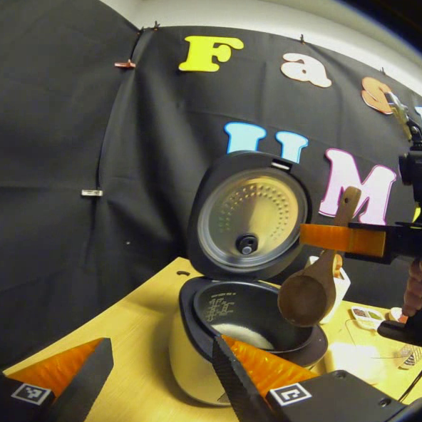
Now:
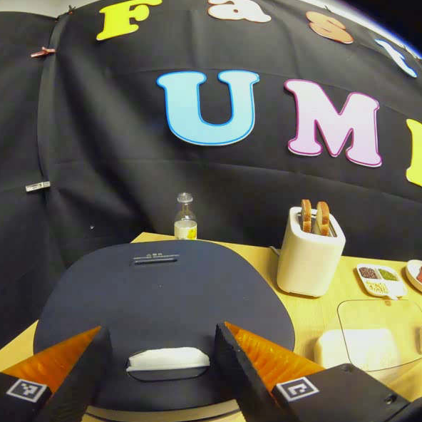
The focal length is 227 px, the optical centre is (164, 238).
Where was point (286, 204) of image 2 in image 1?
[306, 254]
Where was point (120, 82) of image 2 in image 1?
[192, 119]
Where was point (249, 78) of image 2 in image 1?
[300, 142]
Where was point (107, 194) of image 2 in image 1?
[154, 216]
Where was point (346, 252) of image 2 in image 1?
[345, 295]
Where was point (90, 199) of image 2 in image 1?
[137, 217]
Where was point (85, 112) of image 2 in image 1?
[153, 138]
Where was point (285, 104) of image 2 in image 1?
[322, 169]
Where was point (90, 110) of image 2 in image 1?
[160, 138]
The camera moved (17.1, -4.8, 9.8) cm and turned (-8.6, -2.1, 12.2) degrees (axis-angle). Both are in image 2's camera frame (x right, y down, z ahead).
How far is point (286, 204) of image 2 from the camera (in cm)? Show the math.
Match in image 1: (306, 254)
Lens distortion: too large to triangulate
Estimated depth ≈ 64.1 cm
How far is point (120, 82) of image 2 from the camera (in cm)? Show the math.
Match in image 1: (192, 119)
Lens distortion: too large to triangulate
Estimated depth ≈ 63.9 cm
